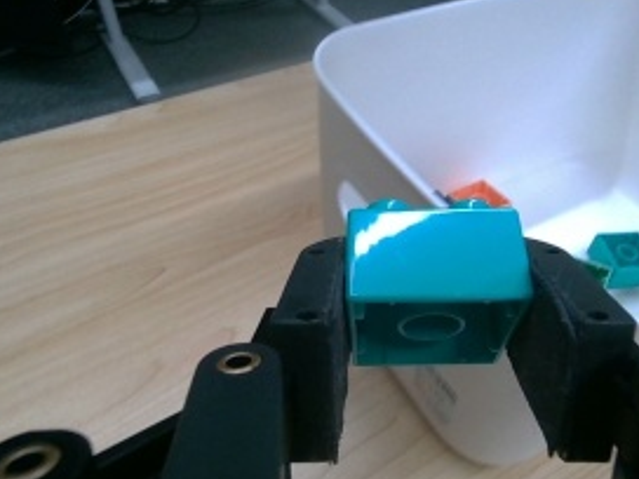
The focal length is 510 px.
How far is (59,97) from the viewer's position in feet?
5.17

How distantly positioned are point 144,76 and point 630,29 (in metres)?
1.50

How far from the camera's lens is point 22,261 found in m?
0.33

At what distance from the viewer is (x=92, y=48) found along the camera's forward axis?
176.3 centimetres

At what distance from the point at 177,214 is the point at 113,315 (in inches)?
3.31

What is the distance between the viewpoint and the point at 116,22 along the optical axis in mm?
1669

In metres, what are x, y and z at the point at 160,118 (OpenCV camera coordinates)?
(-0.127, -0.098, 0.433)

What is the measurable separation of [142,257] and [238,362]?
11.16 inches

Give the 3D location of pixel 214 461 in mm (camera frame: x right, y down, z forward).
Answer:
(-11, 23, 53)

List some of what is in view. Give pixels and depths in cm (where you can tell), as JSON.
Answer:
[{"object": "teal toy brick", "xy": [438, 282], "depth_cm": 8.7}, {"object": "white bin", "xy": [586, 76], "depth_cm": 33.2}, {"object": "orange brick", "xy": [478, 191]}]

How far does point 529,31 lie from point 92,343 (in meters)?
0.30

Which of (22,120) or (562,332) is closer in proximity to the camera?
(562,332)

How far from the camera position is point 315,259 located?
93 mm

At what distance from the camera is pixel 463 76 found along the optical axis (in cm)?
28.6

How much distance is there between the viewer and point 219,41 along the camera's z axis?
5.951 feet

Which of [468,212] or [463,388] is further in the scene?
[463,388]

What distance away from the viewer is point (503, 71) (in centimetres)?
29.9

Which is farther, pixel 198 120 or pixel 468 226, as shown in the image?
pixel 198 120
